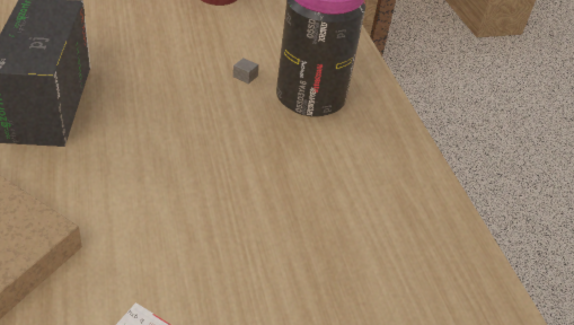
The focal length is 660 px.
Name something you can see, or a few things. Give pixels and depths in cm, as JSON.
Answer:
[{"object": "box", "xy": [37, 71], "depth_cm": 52.9}]

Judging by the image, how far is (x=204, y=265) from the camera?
0.506m

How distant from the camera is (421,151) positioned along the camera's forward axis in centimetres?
62.9

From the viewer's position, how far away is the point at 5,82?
0.531 meters

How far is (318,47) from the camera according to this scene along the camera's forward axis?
23.18 inches

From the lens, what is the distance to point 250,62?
2.229 feet

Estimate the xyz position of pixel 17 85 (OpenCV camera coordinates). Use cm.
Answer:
(-22.5, -6.4, 53.3)

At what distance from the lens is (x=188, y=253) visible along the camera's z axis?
1.683ft

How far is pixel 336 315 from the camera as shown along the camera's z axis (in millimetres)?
489

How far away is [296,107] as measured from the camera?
0.640 m
